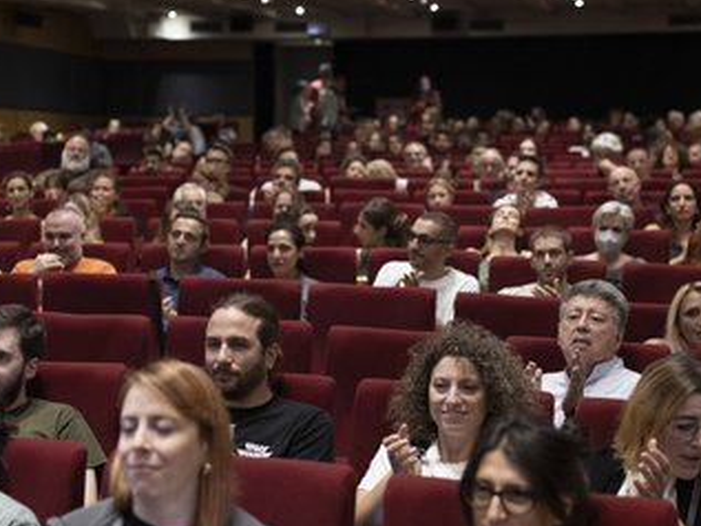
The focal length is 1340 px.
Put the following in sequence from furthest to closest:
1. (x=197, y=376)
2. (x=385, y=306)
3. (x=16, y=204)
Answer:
(x=16, y=204)
(x=385, y=306)
(x=197, y=376)

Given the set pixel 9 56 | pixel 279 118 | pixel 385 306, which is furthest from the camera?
pixel 279 118

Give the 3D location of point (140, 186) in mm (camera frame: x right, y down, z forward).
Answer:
(-1636, -595, 10372)

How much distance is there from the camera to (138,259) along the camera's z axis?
21.2 ft

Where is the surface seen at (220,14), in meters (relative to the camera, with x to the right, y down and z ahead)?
(-2.06, -3.91, 21.11)

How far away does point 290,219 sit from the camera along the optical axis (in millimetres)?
5954

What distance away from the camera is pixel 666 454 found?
9.24 ft

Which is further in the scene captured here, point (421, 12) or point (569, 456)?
point (421, 12)

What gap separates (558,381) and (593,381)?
0.11 metres

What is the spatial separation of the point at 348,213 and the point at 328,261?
216 cm

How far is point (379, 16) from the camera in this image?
865 inches

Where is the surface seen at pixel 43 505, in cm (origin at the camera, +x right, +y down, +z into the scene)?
(-63, 50, 269)

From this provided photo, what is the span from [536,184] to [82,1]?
1106 centimetres

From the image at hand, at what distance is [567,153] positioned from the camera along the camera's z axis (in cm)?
1356

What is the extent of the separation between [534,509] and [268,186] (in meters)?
6.74

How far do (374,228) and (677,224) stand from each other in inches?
61.3

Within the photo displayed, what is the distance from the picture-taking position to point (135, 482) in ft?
6.84

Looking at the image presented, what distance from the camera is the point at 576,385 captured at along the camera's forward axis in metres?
3.77

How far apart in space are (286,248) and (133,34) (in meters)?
16.3

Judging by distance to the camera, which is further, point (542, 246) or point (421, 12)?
point (421, 12)

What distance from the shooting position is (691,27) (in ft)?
71.4

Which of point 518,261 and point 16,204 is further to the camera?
point 16,204

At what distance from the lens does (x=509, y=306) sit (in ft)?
15.3
